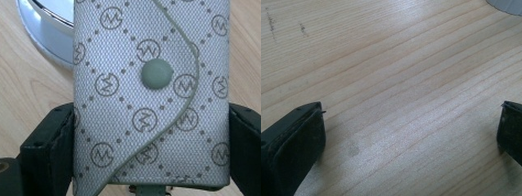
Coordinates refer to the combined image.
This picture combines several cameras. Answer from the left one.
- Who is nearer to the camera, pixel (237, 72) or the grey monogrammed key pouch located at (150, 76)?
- Pretty sure it's the grey monogrammed key pouch located at (150, 76).
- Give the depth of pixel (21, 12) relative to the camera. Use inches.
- It's roughly 8.9 inches from the lens.
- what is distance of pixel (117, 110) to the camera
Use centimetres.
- Its depth is about 7.6 centimetres.
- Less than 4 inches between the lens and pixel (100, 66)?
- yes
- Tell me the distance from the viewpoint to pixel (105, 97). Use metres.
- Pixel (105, 97) sits about 0.076 metres away.
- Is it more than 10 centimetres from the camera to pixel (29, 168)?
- no
